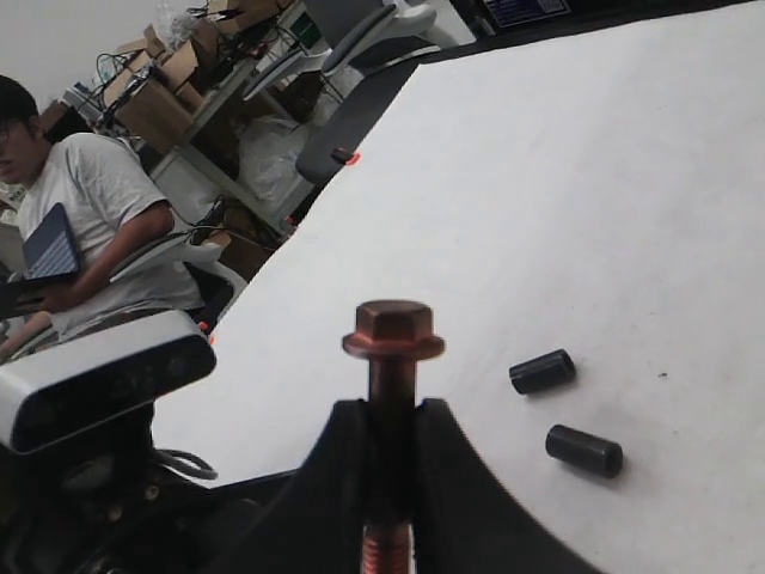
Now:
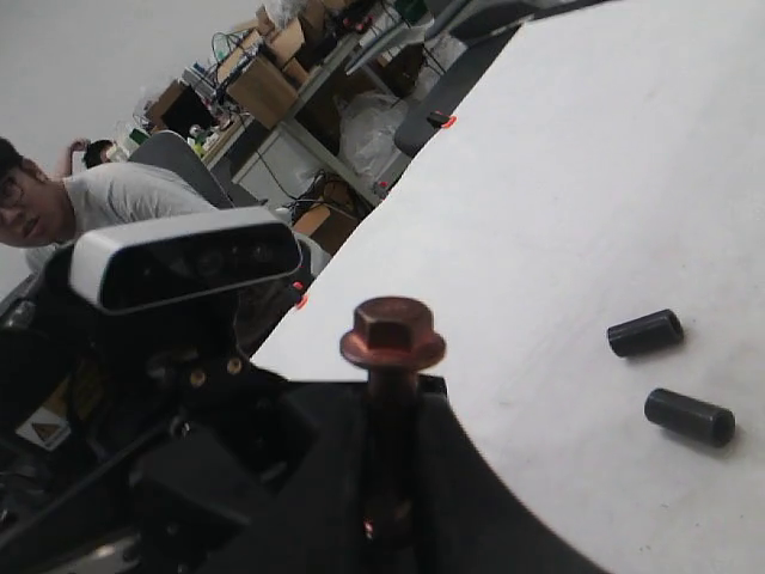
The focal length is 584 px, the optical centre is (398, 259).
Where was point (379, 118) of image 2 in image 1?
[279, 144]
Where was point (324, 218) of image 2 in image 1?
[225, 245]
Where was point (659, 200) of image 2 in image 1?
[548, 244]
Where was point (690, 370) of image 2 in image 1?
[582, 406]
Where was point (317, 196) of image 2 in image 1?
[217, 223]
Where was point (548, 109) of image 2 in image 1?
[446, 151]
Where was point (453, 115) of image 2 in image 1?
[356, 152]
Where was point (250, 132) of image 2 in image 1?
[141, 156]
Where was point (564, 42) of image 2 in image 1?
[458, 86]
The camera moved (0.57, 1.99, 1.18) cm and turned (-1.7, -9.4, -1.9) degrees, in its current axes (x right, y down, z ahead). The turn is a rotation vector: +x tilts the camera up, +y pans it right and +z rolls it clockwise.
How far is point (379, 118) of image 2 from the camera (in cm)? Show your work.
Match in image 1: (279, 144)
Lens distortion: small
Without the rotation = (279, 144) rotated by (1.7, 9.4, 1.9) degrees = (380, 126)
Shift in y = 126 − 118 = 8 px, too small to triangulate
Depth ≈ 179.7 cm
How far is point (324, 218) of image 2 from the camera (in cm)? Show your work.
Match in image 1: (225, 245)
Lens distortion: small
Without the rotation = (225, 245) rotated by (1.7, 9.4, 1.9) degrees = (326, 224)
Shift in y = 224 − 218 = 6 px, too small to triangulate
Depth ≈ 175.2 cm
